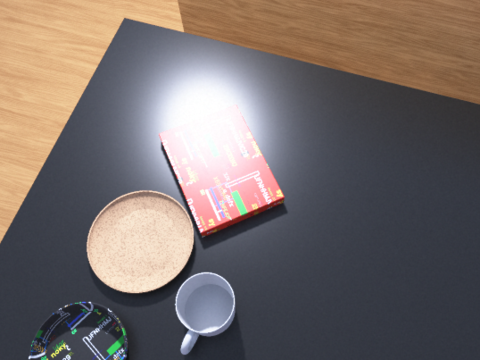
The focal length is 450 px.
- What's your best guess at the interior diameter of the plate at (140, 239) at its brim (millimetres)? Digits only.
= 159
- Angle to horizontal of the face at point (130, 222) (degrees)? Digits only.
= 0
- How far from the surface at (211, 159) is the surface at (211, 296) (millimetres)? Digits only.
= 220
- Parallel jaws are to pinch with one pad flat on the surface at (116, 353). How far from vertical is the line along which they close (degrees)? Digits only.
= 0
